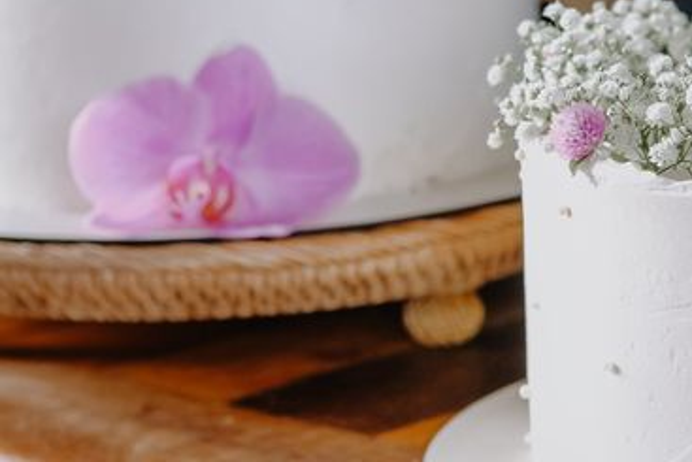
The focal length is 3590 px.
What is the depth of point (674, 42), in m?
1.15
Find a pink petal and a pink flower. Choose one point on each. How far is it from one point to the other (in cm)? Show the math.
Pink petal: at (134, 146), depth ≈ 124.1 cm
Pink flower: at (210, 153), depth ≈ 124.0 cm
Gap in the image plane ≈ 2.6 cm
Depth gap = 124.1 − 124.0 = 0.1 cm
Total distance = √(gap in the image plane² + depth gap²) = √(2.6² + 0.1²) = 2.6 cm
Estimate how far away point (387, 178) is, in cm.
128.3
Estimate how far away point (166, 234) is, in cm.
122.7
